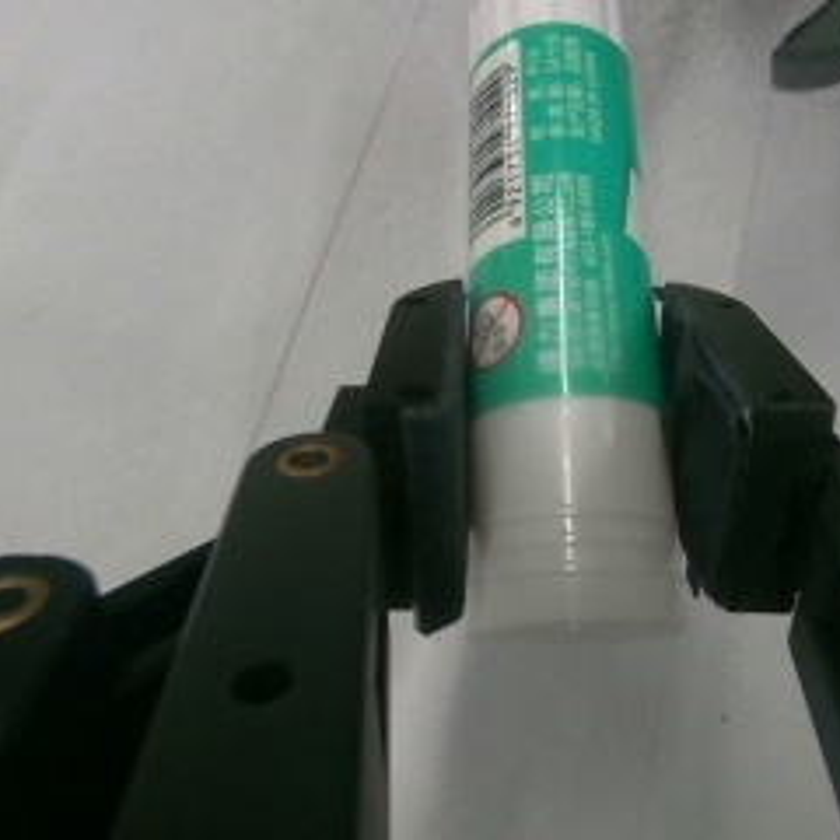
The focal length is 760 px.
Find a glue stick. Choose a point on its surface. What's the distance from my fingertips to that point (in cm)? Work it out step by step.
Where the fingertips would meet: pixel (544, 387), depth: about 10.8 cm
Glue stick: pixel (568, 474), depth: about 8.6 cm
Ahead = object depth - fingertip depth = 8.6 - 10.8 = -2.2 cm
Right of the fingertips: about 0.2 cm
Down from the fingertips: about 1.1 cm
Straight-line distance = sqrt(ahead^2 + right^2 + down^2) = sqrt((-2.2)^2 + 0.2^2 + 1.1^2) = 2.5 cm
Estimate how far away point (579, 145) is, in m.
0.093
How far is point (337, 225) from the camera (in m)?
0.172
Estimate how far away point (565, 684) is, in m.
0.146
